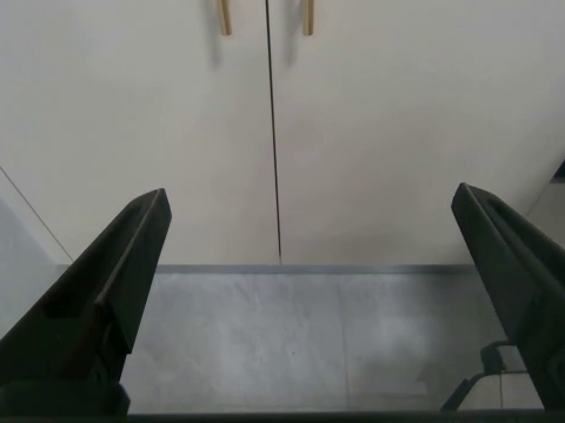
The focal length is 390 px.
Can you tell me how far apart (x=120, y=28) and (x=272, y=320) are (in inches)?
21.17

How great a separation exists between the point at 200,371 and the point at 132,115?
44.8 cm

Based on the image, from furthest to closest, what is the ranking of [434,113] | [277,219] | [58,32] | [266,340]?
[266,340], [277,219], [434,113], [58,32]

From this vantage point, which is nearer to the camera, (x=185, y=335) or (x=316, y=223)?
(x=316, y=223)

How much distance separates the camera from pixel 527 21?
1.204 ft

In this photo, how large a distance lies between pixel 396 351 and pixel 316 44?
54.2 cm

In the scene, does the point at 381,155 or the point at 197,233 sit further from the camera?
the point at 197,233

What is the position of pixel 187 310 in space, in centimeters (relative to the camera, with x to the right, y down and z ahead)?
(-18.2, 19.1, 73.8)

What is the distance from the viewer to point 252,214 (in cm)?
58.2

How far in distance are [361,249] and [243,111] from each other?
1.064 feet

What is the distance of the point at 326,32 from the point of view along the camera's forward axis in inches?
14.79

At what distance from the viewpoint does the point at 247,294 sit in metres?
0.761

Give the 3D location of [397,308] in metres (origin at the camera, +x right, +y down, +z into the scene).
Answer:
(0.221, 0.187, 0.739)

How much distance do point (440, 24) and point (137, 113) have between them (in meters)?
0.337

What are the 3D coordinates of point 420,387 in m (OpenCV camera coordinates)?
(0.234, 0.298, 0.645)

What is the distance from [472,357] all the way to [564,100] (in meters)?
0.457

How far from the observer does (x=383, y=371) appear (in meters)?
0.662

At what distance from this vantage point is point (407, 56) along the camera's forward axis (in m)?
0.394

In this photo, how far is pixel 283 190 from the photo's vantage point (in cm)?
54.1

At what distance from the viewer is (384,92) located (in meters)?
0.425

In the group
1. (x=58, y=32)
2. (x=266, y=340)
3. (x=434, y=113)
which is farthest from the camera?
(x=266, y=340)

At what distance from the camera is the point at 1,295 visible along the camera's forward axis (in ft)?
1.881

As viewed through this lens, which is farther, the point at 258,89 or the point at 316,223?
the point at 316,223
